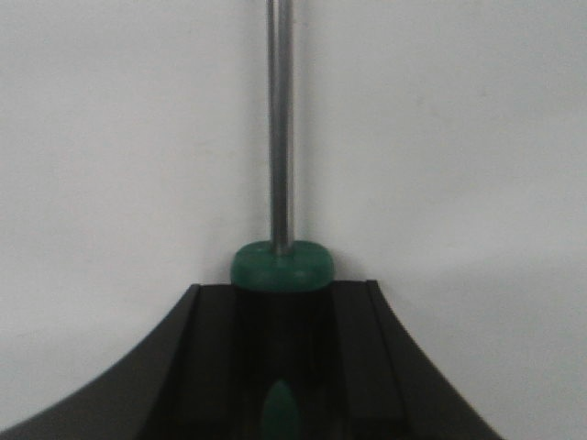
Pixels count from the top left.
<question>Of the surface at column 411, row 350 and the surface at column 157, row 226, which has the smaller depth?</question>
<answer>The surface at column 411, row 350.</answer>
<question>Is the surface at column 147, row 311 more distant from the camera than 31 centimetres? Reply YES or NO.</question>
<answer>NO.</answer>
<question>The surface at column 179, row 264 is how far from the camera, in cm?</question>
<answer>About 12.8 centimetres.</answer>
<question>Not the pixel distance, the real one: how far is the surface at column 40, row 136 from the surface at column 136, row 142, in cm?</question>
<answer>About 2.6 centimetres.</answer>
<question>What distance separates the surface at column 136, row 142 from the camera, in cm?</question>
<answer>About 12.1 centimetres.</answer>
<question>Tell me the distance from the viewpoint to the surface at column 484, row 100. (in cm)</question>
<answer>About 11.6 centimetres.</answer>
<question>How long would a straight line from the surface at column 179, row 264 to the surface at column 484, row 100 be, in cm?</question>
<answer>About 9.2 centimetres.</answer>
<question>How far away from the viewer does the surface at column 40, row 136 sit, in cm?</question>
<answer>About 12.2 centimetres.</answer>
